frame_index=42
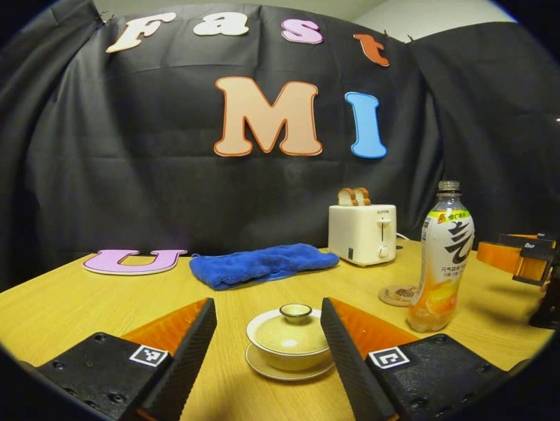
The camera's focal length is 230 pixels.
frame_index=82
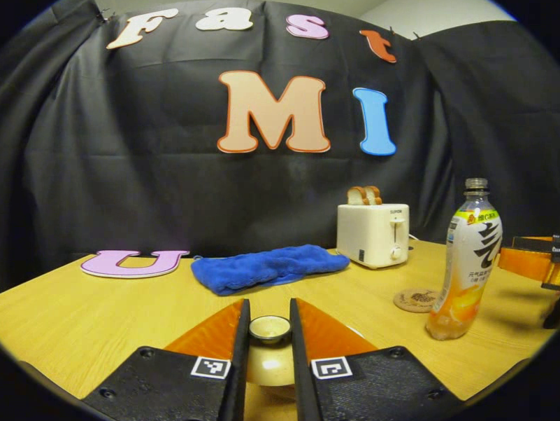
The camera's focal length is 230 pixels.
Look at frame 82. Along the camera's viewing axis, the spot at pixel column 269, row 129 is 26.4 inches out.
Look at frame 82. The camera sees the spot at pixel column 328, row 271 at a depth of 19.9 inches.
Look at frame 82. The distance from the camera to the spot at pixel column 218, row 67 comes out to 23.9 inches.
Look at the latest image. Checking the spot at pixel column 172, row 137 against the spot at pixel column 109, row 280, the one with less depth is the spot at pixel column 109, row 280.
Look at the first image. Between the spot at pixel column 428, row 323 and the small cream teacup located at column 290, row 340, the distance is 6.9 inches.
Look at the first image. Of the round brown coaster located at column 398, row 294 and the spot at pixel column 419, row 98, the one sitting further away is the spot at pixel column 419, row 98.
